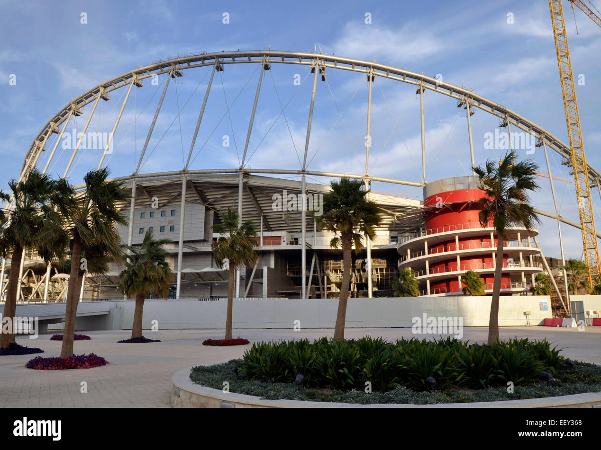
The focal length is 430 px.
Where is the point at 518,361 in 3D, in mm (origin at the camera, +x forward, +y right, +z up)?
(9297, 4692, -2946)

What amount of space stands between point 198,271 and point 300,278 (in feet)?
61.0

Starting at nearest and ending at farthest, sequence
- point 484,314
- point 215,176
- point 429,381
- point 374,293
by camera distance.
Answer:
point 429,381, point 484,314, point 215,176, point 374,293

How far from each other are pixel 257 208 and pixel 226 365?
53.5 m

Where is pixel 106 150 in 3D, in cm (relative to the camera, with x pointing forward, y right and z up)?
(5879, -2657, 1018)

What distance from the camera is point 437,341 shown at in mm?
14453

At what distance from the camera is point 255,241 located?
2871 cm

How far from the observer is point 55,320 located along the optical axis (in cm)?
4361

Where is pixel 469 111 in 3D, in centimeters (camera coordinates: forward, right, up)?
(6170, 2419, 1618)

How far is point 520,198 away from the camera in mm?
21229

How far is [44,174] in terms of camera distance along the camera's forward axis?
2117 cm

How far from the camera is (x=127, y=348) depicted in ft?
86.1

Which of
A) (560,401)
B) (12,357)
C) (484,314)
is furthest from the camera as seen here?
(484,314)

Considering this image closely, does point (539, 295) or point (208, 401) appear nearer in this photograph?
point (208, 401)

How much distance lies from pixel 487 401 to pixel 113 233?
15.9 m

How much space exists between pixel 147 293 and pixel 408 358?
24573 mm

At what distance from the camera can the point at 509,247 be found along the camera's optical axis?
5352cm

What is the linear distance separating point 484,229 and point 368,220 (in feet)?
118

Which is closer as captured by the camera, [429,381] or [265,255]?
[429,381]

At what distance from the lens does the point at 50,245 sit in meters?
18.0

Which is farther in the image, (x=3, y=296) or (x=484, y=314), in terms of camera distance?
(x=3, y=296)

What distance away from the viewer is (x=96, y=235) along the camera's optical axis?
58.2 feet

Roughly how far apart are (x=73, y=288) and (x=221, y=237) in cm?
1142
